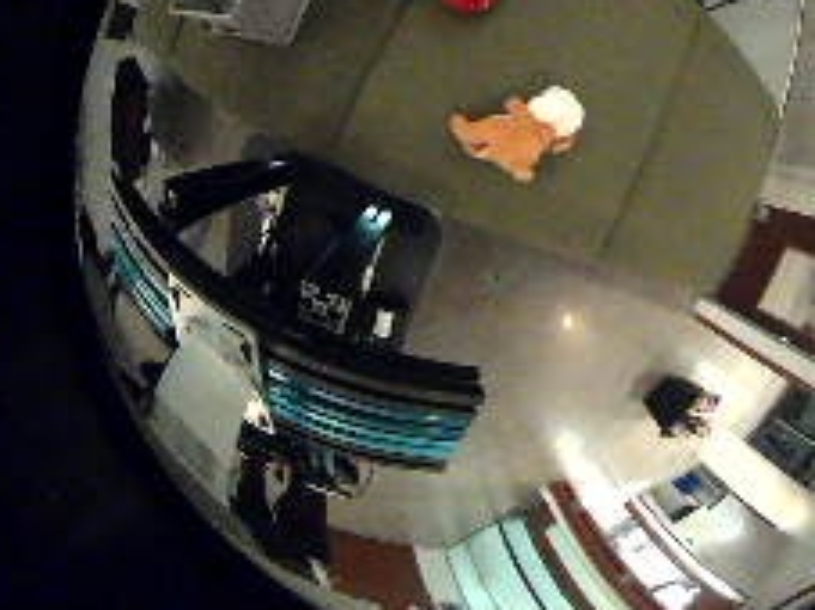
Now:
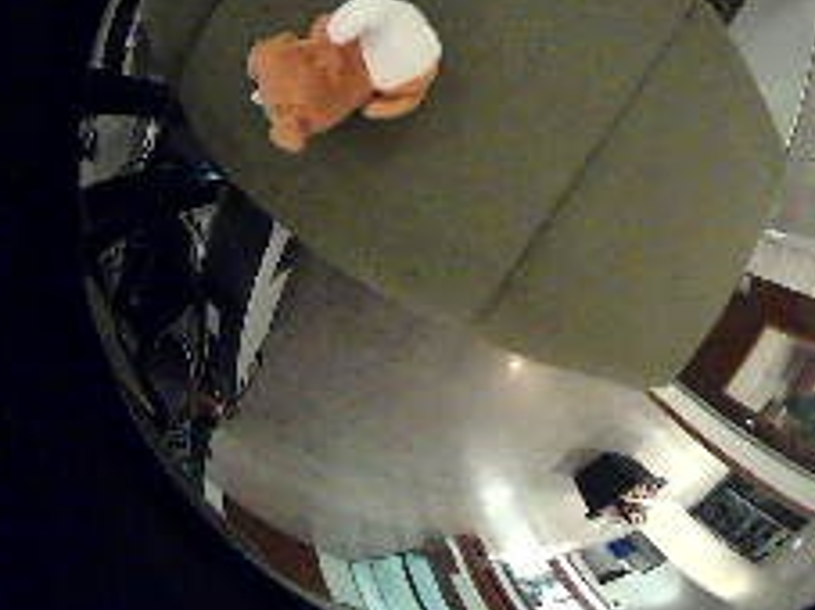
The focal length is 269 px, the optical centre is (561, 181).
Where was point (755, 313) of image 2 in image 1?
[777, 238]
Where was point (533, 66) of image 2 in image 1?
[614, 99]
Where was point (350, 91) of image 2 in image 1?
[545, 143]
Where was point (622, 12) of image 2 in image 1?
[656, 46]
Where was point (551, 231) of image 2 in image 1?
[636, 192]
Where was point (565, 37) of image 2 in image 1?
[628, 76]
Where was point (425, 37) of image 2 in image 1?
[578, 106]
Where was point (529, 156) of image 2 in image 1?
[620, 152]
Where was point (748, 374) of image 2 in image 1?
[780, 294]
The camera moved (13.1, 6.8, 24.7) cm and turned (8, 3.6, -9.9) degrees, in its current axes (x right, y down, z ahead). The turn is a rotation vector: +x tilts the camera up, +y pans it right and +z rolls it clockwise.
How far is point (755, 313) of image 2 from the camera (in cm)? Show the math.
In image 1: (777, 238)
Lens distortion: too large to triangulate
Depth: about 119.6 cm
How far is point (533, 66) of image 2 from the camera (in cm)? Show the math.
In image 1: (614, 99)
Lens distortion: small
Without the rotation = (614, 99) rotated by (-8, -3.6, 9.9) degrees = (605, 148)
Shift in y = 148 - 66 = 82 px
Pixels from centre = 148 - 181 = -33 px
Depth = (focal length * move down - pixels from centre * move ahead) / shift = (269 * 6.8 - (-33) * 24.7) / 82 = (1829.2 - (-815.1)) / 82 = 2644.3 / 82 = 32.2 cm
